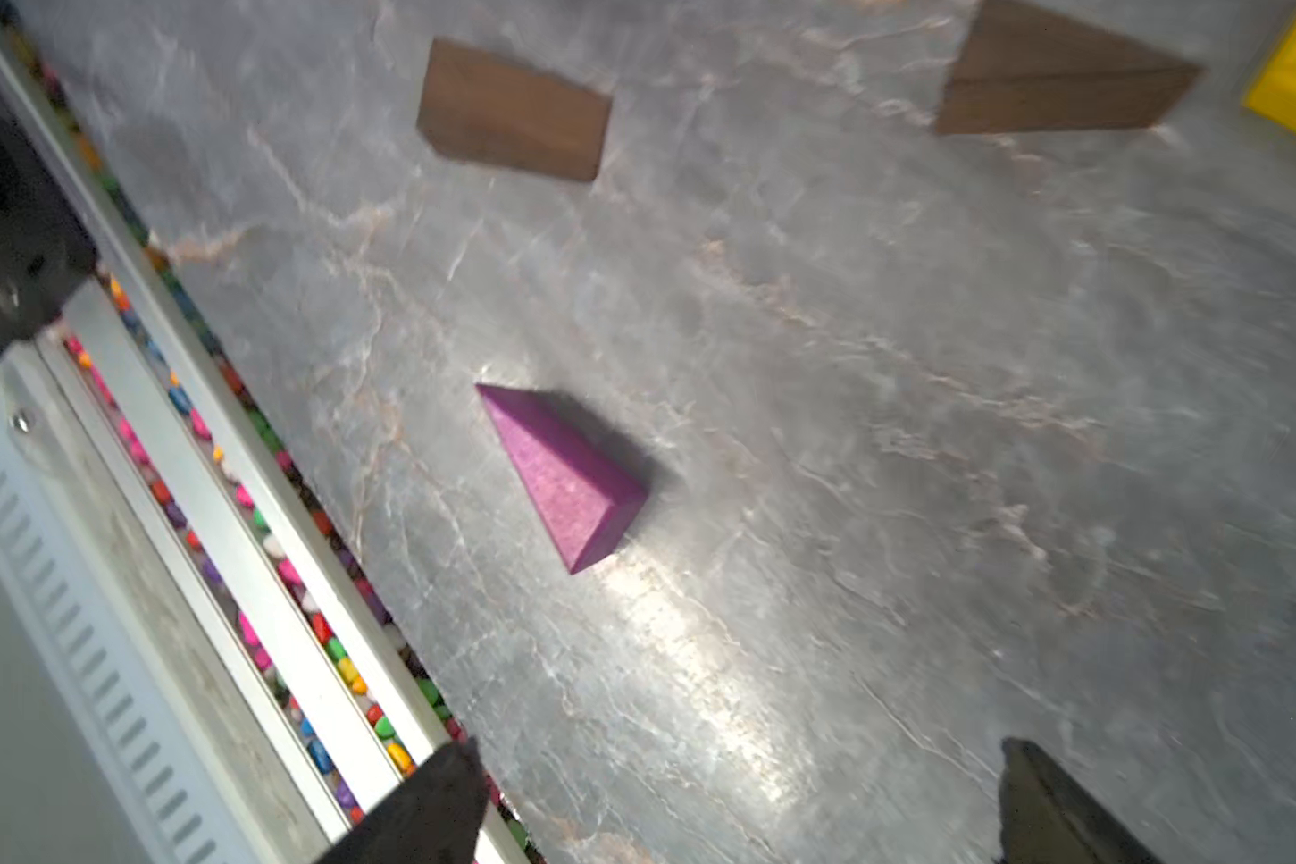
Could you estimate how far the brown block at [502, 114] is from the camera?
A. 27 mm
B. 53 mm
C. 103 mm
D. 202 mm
D
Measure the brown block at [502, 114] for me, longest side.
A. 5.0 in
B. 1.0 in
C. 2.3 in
C
